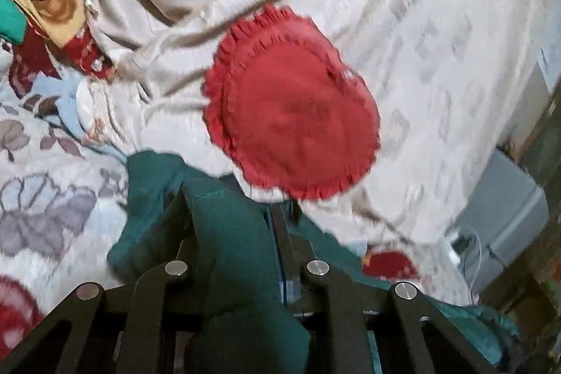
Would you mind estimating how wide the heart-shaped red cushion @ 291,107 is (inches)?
12.4 inches
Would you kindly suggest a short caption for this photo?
Gripper with green cloth among patterned fabrics
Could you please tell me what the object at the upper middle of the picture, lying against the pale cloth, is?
It is a red heart-shaped cushion with a ruffled edge.
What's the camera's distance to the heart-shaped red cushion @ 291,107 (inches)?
22.3 inches
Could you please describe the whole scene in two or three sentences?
A dark gripper with round metal bolts is at the bottom of the view, with dark green cloth bunched around it. Behind it are floral-patterned fabric, a large cream cloth and a red cushion with a ruffled edge. A grey box-like object and a thin white cable are at the right.
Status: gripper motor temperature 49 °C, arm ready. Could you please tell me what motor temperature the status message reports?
49 °C
